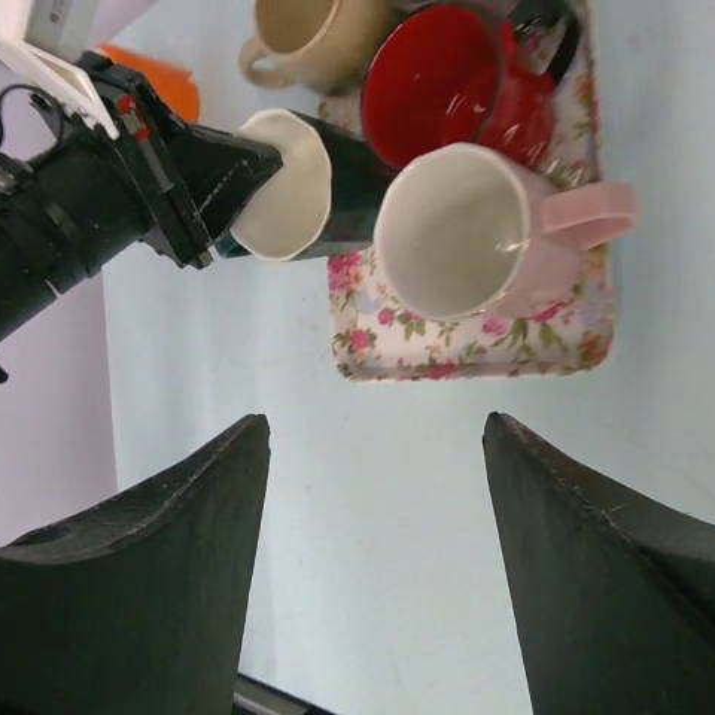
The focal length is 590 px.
Gripper's trailing side when heading for the red mug at x=449, y=81, camera view: right or left?
A. left
B. right
Answer: A
To get the pink mug at x=478, y=234 closer to the gripper, should someone slide it right or left in the camera image?
A. left
B. right
Answer: A
